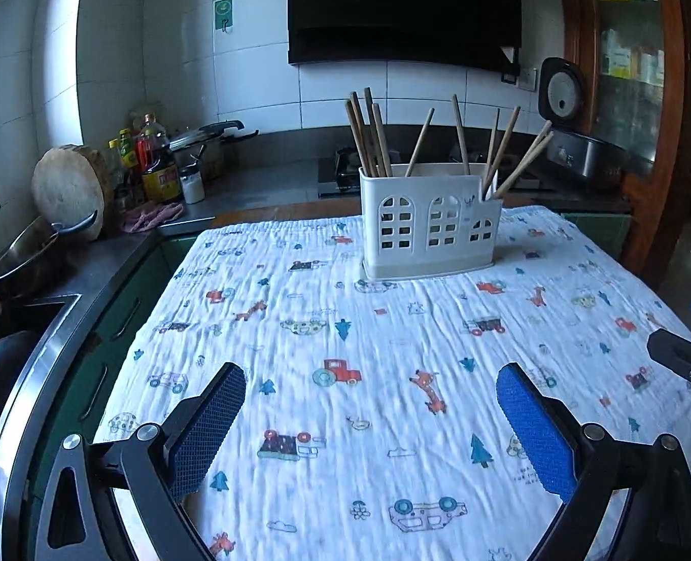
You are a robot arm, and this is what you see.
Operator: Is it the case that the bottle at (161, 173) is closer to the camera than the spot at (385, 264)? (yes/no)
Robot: No
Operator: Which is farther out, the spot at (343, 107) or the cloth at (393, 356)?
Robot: spot at (343, 107)
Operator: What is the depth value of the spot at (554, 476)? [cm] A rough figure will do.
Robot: 6
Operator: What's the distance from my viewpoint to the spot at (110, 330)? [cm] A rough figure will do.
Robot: 50
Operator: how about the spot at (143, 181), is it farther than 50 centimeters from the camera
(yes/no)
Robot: Yes
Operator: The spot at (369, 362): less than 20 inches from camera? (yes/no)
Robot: Yes
